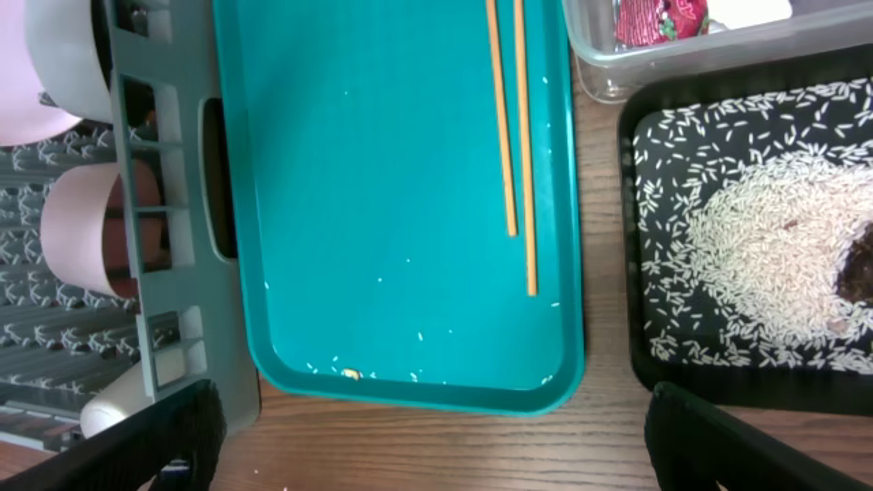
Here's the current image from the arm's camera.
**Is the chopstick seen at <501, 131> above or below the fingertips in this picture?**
Above

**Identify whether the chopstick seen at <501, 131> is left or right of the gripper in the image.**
right

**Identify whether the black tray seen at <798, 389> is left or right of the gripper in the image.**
right

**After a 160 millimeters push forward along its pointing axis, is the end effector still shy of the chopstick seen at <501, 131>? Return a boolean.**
True

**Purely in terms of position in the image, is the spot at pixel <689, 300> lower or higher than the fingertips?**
Higher

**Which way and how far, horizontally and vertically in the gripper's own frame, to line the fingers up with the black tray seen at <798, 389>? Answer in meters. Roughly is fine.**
right by 0.22 / down by 0.12

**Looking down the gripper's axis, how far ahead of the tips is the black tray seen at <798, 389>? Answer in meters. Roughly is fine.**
0.13

